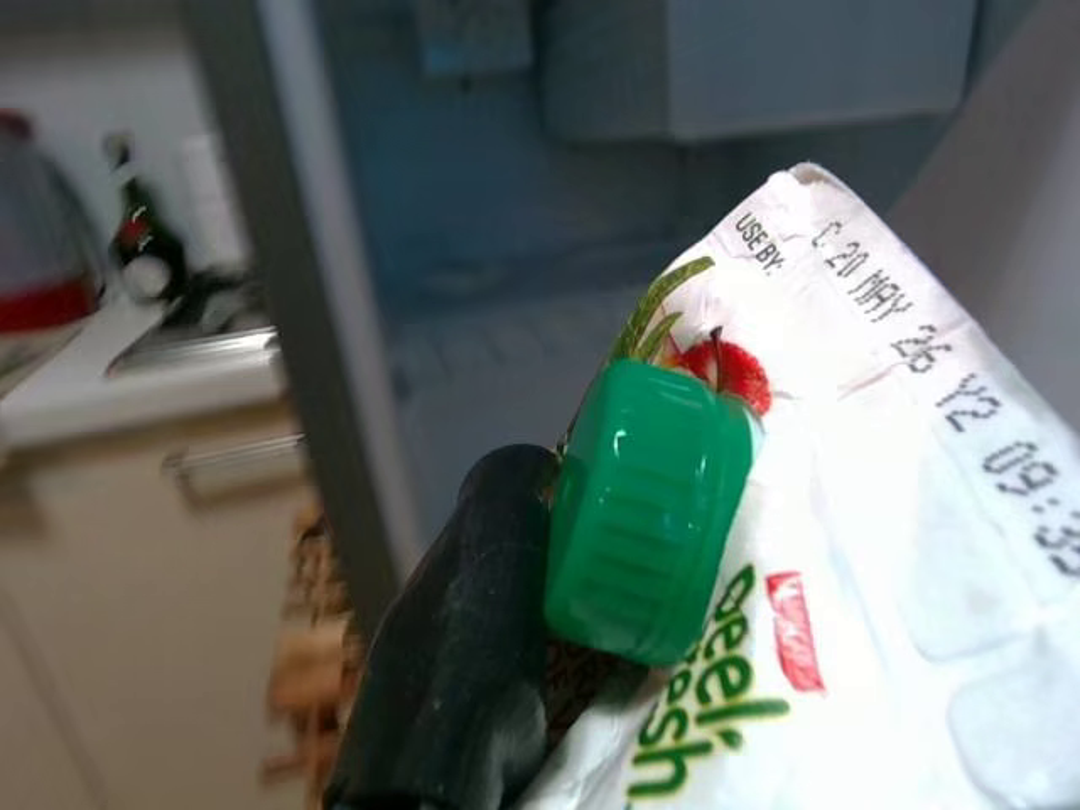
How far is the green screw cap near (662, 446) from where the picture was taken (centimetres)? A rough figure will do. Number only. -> 6
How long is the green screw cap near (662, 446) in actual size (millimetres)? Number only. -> 26
